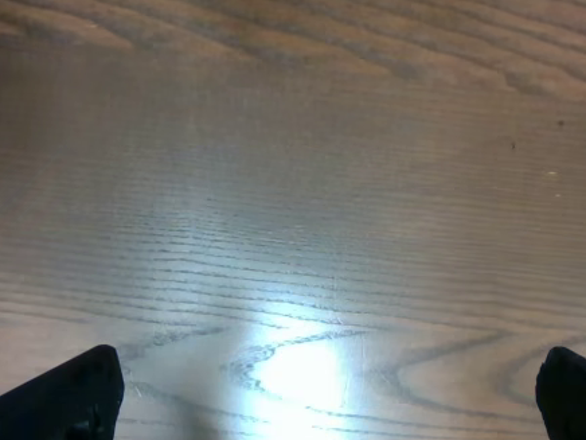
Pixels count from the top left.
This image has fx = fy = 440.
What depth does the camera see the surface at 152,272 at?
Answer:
30 cm
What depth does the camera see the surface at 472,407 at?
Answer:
34 cm
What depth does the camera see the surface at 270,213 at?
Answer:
30 cm
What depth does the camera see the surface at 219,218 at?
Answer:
30 cm
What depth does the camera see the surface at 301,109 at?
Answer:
28 cm
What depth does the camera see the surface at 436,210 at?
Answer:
30 cm
